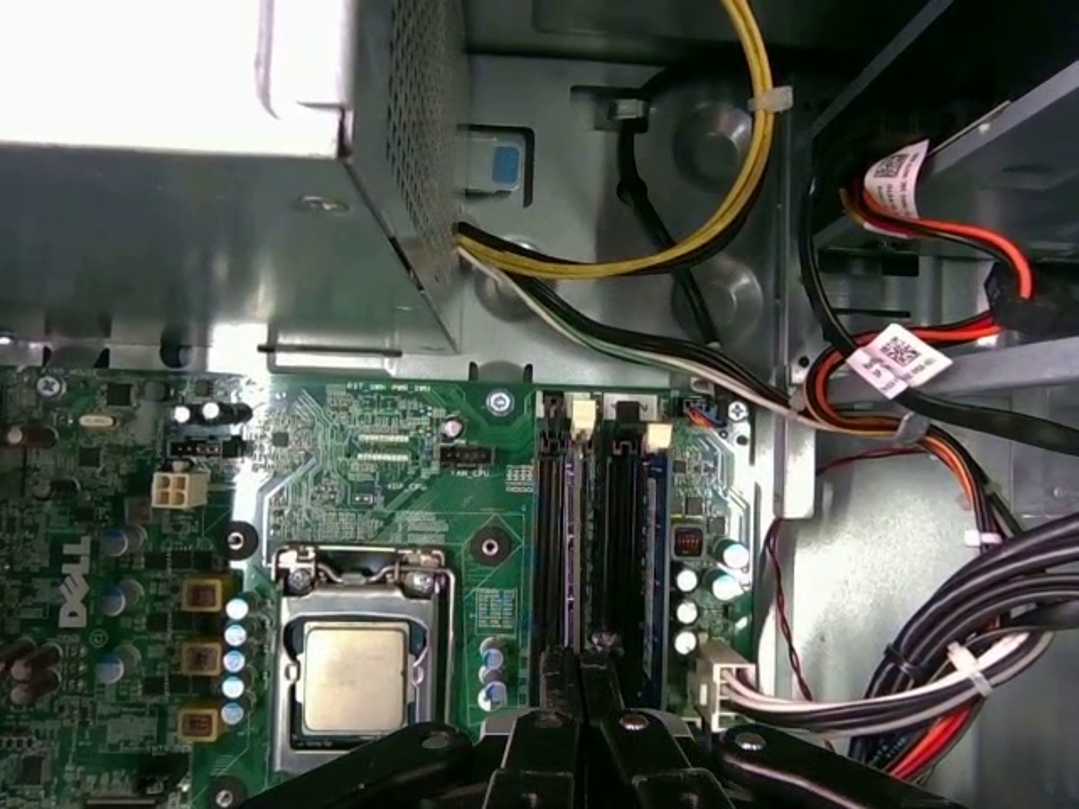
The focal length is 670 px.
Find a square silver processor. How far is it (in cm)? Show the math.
Position in the image: (354, 686)
Edge pixels: (353, 622), (353, 735)
Size in pixels = 735 − 622 = 113 px
Actual size ≈ 3.3 cm
Distance from the camera = focal length × actual size / size in pixels = 670 × 3.3 / 113 = 19.6 cm
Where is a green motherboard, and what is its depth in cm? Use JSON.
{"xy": [272, 572], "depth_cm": 19.3}
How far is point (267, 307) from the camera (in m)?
0.14
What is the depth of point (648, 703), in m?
0.19
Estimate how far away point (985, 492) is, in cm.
17.5
